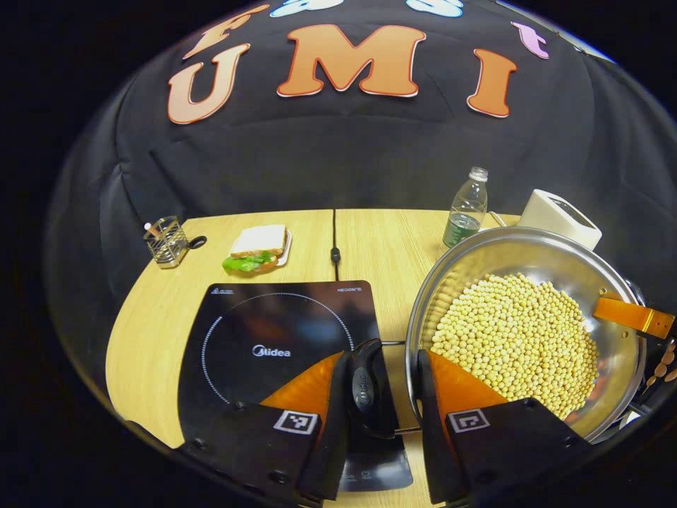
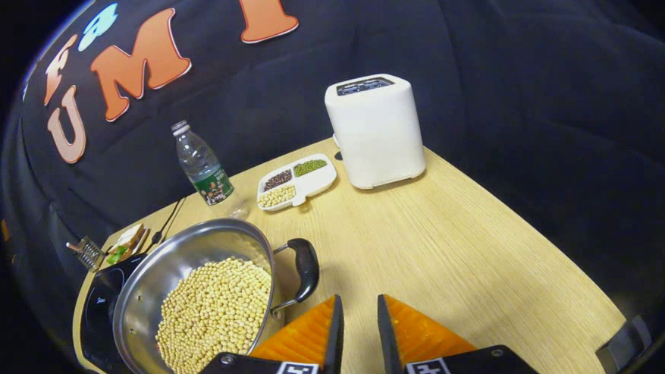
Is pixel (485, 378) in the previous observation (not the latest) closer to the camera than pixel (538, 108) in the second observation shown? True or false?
True
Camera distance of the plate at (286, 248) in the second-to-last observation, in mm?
486 mm
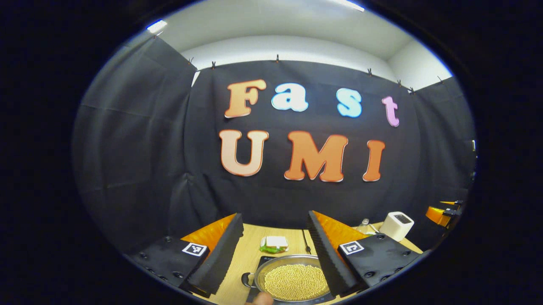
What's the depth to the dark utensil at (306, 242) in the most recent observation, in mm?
658 mm
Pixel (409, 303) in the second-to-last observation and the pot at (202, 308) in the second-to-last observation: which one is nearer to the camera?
Pixel (409, 303) in the second-to-last observation
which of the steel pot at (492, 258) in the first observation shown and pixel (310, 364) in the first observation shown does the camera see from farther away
Pixel (310, 364) in the first observation shown
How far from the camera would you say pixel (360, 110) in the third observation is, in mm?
644 mm
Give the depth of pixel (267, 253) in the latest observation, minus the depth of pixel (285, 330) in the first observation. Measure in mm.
287 mm
